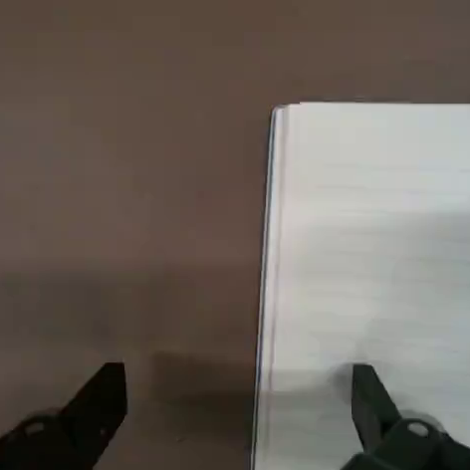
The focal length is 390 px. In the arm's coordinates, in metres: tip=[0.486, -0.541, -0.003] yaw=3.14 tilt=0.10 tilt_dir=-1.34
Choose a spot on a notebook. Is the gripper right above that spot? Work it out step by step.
Notebook: pixel (422, 234)
Where the gripper would land: (241, 367)
Gap right in the image: about 0.069 m
Gap up in the image: about 0.054 m
Image right, in the arm's axes = (cos(yaw), sin(yaw)) = (cos(3.14), sin(3.14)) = (-1.000, 0.002)
Image up, in the arm's axes = (-sin(yaw), cos(yaw)) = (-0.002, -1.000)
Move = gap right * image right + gap up * image up = 0.069 * (-1.000, 0.002) + 0.054 * (-0.002, -1.000) = (-0.069, -0.054) m
Goal = tip + move = (0.486, -0.541) + (-0.069, -0.054) = (0.417, -0.595) m
Length of the move = sqrt((-0.069)^2 + (-0.054)^2) = 0.088 m
Lined up (within 0.02 m)? 0.088 >= 0.02, so no
